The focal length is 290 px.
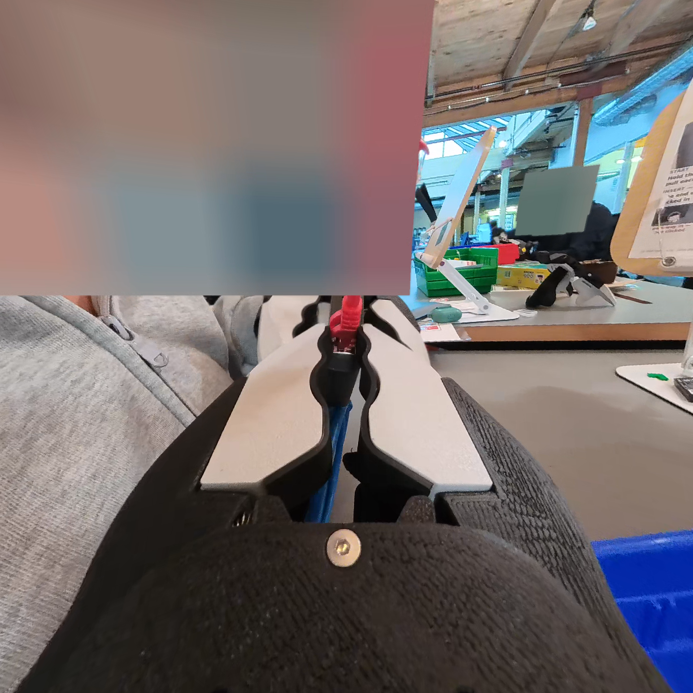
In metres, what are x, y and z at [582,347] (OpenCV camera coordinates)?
(0.440, 0.002, 0.542)

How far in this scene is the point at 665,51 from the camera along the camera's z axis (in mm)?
4139

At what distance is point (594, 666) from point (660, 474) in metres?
0.34

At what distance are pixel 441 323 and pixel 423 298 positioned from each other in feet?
1.06

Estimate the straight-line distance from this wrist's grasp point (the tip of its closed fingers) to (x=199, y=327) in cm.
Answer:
19.4

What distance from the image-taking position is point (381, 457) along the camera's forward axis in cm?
7.0

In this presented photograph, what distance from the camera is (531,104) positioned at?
485.5 centimetres

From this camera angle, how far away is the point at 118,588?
4.8cm

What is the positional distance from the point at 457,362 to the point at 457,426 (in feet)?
1.62

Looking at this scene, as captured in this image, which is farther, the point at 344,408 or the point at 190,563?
the point at 344,408

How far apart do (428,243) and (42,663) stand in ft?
2.34

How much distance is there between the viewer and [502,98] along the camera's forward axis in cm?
494.5

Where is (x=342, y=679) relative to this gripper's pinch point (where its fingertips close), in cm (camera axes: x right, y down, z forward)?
(0.0, 5.1, -10.7)

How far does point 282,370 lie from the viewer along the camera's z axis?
97 millimetres

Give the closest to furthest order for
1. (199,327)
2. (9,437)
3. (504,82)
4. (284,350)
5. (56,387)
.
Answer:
(284,350), (9,437), (56,387), (199,327), (504,82)

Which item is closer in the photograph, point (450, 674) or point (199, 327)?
point (450, 674)

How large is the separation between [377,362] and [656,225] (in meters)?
0.52

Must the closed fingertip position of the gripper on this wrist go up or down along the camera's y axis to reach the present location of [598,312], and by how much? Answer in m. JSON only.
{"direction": "up", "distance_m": 0.062}

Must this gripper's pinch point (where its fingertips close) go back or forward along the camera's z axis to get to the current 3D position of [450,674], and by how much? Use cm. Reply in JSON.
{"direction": "back", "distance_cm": 10.7}

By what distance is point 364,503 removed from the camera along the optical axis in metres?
0.26

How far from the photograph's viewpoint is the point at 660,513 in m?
0.23

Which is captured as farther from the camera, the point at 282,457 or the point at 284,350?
the point at 284,350

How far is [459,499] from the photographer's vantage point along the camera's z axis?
6.1 cm

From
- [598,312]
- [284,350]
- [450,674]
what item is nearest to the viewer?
[450,674]

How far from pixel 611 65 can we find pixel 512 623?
736.3cm

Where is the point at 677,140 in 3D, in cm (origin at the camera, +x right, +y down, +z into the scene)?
(42.3, -26.3, 37.1)

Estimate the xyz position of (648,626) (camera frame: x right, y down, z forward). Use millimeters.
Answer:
(119, 110, 115)
